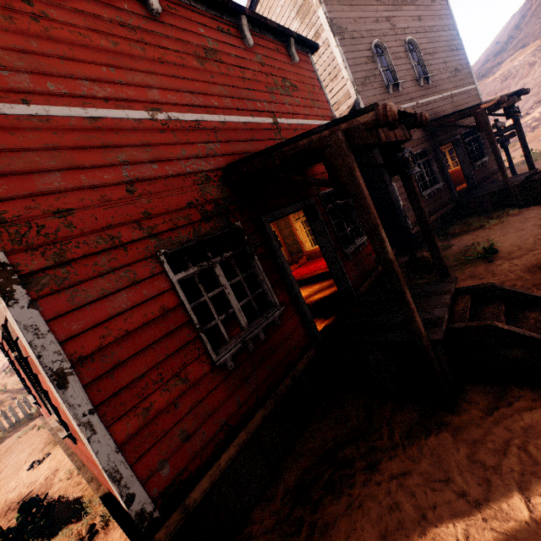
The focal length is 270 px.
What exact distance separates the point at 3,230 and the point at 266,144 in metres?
4.11

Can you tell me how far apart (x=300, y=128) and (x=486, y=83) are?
186ft

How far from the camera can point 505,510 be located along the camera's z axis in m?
2.27

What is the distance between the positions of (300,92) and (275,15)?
5.90 m

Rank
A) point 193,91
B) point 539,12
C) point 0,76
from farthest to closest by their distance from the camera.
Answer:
point 539,12
point 193,91
point 0,76

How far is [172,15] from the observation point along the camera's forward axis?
4191 millimetres

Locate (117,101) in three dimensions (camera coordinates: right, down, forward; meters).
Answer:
(-1.82, -2.01, 3.23)

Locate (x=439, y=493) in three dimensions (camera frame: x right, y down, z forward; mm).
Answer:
(1617, 2136, 2594)

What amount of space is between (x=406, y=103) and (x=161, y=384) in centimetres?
1180

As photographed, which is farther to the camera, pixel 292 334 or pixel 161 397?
pixel 292 334

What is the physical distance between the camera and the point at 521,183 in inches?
356

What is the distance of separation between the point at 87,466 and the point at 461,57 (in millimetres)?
18391

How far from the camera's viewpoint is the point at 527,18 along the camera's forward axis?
147ft

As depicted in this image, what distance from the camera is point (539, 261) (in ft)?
17.5

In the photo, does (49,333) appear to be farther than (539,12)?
No

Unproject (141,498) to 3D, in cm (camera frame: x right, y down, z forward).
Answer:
(-117, 206, 245)

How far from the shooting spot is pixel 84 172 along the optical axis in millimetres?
2789

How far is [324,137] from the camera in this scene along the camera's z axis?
3.14m

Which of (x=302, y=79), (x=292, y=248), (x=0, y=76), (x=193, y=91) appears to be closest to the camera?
(x=0, y=76)

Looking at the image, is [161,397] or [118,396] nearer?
[118,396]

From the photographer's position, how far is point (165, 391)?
9.27 ft

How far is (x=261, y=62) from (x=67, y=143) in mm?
4627

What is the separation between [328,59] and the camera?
8922mm
